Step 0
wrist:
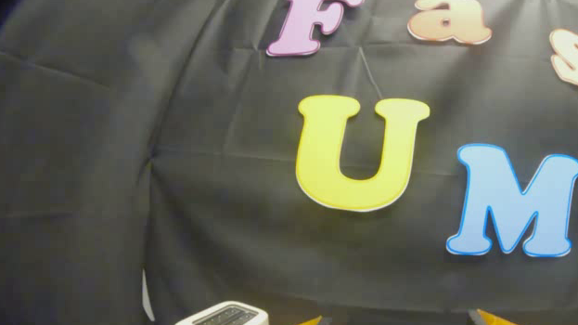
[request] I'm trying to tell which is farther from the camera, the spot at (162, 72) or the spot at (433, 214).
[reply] The spot at (162, 72)
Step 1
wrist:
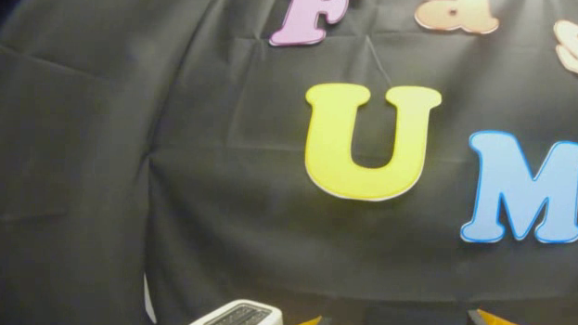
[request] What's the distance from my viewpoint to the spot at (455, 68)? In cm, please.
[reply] 68.9 cm
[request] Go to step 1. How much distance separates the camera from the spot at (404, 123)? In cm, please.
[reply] 69.3 cm
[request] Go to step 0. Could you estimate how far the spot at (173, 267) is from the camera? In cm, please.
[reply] 87.2 cm
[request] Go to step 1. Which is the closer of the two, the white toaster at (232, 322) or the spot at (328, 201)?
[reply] The white toaster at (232, 322)
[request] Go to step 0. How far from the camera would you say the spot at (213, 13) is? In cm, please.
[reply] 113.2 cm
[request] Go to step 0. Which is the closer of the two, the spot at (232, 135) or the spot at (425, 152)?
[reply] The spot at (425, 152)
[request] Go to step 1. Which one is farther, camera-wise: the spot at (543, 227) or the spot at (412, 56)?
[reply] The spot at (412, 56)
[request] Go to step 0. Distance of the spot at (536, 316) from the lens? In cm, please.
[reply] 46.7 cm
